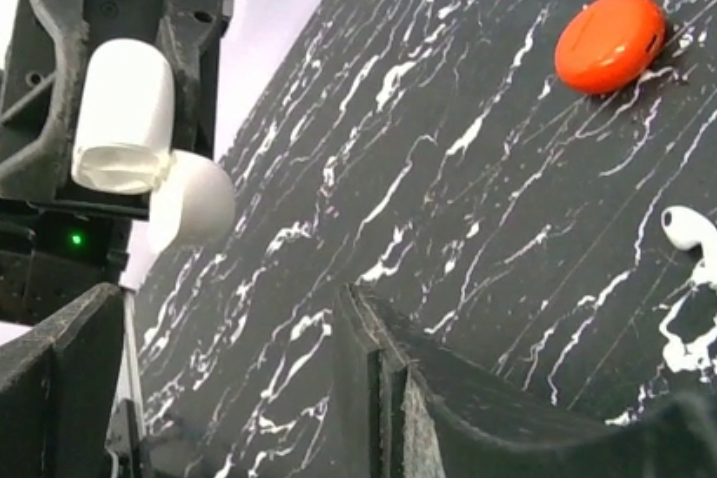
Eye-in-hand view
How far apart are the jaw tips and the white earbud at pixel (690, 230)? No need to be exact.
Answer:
Approx. 19 centimeters
